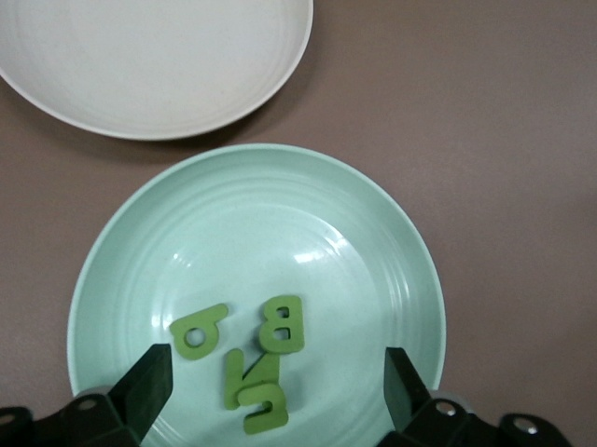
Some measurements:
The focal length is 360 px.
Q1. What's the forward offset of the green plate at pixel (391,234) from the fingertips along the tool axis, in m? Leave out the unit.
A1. 0.057

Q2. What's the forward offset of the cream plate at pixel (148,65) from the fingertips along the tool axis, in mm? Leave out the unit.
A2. 80

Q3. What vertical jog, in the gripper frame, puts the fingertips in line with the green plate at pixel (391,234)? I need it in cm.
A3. 5.4 up

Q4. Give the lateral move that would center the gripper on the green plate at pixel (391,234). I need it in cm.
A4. 6.4 right

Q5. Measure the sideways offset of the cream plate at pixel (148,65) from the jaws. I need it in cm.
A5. 8.8 left

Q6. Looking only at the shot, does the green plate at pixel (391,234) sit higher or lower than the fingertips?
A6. higher

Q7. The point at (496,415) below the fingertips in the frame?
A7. yes

